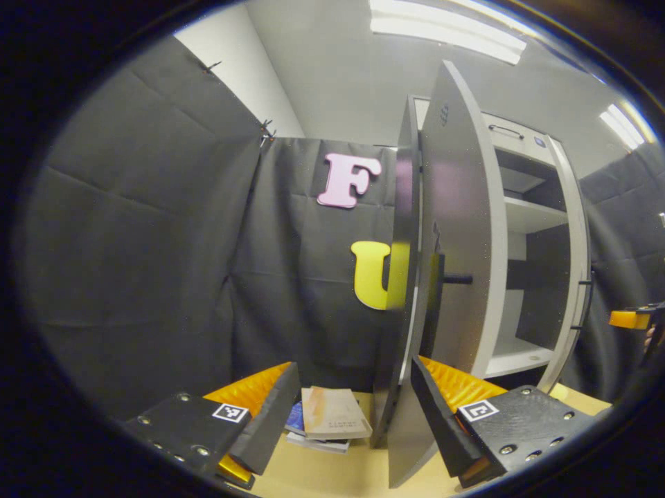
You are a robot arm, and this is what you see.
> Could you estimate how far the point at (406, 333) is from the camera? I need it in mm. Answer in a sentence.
From the viewpoint of this photo, the point at (406, 333) is 378 mm away.
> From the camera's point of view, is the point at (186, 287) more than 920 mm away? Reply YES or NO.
NO
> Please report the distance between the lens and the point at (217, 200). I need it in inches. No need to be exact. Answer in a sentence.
From where the picture was taken, the point at (217, 200) is about 31 in away.
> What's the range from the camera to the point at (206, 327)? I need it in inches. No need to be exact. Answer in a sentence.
The point at (206, 327) appears at a camera distance of 27 in.
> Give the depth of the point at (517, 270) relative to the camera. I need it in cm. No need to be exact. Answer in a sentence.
The distance between the lens and the point at (517, 270) is 54 cm.
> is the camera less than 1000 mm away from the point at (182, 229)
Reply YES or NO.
YES
